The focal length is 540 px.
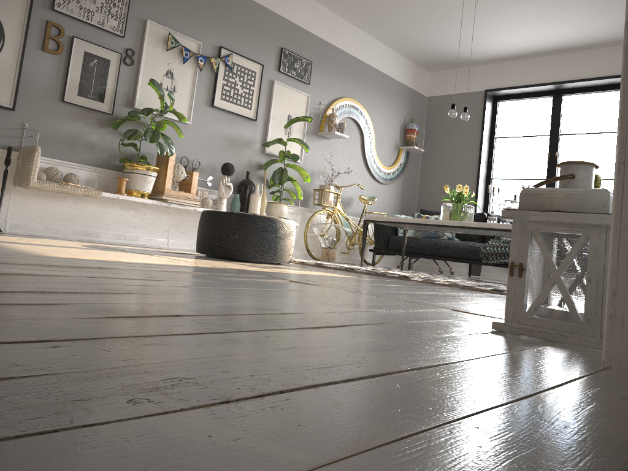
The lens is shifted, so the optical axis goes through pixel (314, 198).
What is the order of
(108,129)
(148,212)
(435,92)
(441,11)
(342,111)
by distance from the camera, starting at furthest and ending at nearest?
(435,92)
(342,111)
(441,11)
(148,212)
(108,129)

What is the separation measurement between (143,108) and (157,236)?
3.73 feet

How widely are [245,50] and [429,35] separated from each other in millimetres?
2623

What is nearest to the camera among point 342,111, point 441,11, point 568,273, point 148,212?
point 568,273

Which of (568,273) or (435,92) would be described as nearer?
(568,273)

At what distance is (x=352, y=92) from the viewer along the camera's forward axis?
22.7ft

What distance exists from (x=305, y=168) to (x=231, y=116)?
120 centimetres

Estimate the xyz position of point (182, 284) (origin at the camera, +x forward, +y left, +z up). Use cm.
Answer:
(168, 41, -27)

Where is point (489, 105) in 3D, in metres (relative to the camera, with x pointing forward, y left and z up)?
(7.67, -2.48, 1.32)

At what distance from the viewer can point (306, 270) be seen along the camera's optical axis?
12.0ft

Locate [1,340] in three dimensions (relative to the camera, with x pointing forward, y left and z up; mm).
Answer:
(691, 398, -180)

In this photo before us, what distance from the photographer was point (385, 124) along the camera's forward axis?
748 cm

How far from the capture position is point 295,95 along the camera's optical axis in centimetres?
612

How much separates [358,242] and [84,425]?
6.38 m

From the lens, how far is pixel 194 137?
5146 mm

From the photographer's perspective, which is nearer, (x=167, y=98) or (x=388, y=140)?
(x=167, y=98)

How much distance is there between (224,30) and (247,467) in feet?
17.6

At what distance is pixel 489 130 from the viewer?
25.2 ft

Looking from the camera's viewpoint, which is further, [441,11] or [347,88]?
[347,88]

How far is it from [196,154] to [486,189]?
434 cm

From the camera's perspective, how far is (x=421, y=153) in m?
8.20

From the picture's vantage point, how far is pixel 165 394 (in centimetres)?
54

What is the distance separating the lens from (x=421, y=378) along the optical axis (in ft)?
2.49
